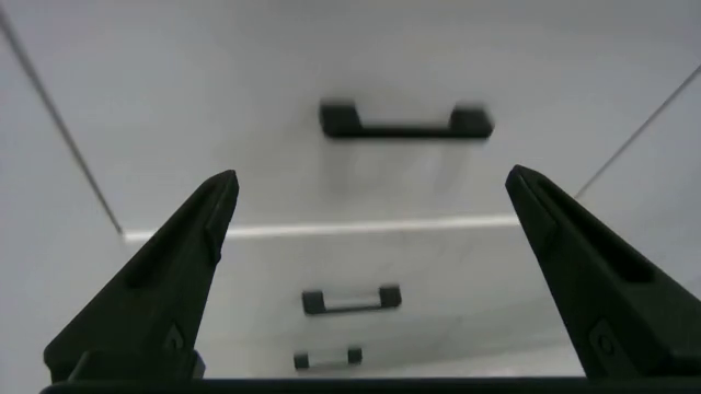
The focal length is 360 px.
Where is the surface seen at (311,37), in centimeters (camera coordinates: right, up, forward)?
(-1.8, 8.1, 17.6)

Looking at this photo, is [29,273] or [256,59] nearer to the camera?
[256,59]

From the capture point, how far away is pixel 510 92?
0.227 meters

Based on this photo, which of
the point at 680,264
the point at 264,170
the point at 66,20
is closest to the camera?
the point at 66,20

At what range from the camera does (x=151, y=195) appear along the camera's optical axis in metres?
0.232

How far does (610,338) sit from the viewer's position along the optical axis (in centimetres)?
8.2

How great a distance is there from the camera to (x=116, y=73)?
171 mm

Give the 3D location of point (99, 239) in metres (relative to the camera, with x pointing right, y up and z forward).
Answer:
(-0.176, -0.026, 0.252)

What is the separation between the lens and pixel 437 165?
0.265 metres

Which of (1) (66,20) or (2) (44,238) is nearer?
(1) (66,20)

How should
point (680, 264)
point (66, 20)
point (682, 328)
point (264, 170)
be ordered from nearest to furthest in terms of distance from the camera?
point (682, 328) → point (66, 20) → point (264, 170) → point (680, 264)

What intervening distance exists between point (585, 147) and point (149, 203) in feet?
1.073

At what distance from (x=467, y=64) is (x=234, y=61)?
0.419ft

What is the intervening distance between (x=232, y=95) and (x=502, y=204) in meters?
0.244

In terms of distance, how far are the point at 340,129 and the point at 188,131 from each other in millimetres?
85

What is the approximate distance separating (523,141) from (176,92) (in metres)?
0.231

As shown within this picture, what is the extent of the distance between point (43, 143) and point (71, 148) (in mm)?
12

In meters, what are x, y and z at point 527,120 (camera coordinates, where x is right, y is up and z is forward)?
(0.125, 0.057, 0.249)

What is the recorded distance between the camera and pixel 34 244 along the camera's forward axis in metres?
0.245

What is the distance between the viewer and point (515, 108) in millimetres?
238

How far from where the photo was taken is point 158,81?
0.178 metres

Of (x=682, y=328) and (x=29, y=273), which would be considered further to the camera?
(x=29, y=273)

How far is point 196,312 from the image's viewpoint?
96 mm
